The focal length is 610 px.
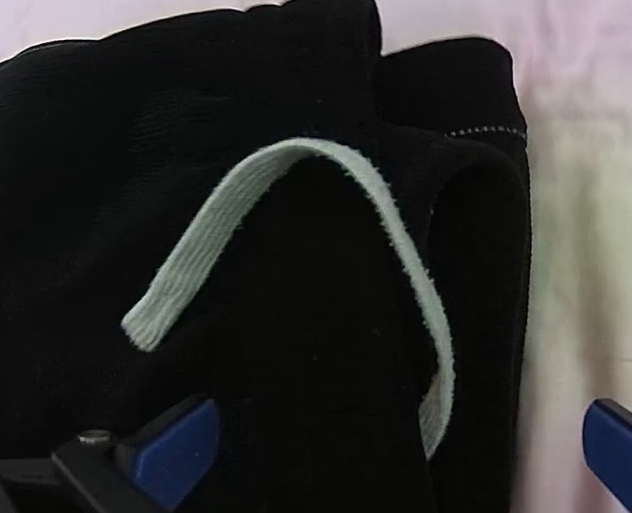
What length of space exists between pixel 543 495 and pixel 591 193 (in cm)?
11.2

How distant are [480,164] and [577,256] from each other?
6.6 cm

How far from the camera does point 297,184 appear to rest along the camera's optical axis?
0.17 m

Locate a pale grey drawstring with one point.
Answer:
(391,220)

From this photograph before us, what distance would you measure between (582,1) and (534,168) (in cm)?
9.3

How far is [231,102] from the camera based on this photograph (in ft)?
0.62

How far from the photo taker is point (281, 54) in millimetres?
193

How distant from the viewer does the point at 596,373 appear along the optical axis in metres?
0.19

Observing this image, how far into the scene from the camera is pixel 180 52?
200 millimetres

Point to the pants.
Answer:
(166, 217)

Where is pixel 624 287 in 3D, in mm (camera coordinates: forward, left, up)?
(194, -109, -11)

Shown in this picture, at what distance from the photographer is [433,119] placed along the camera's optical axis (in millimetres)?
191

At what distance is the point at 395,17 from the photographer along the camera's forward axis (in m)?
0.28

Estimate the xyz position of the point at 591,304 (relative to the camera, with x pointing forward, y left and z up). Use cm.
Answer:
(19.8, -9.8, -1.7)

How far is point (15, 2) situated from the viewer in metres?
0.46

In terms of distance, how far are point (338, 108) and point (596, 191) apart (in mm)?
104
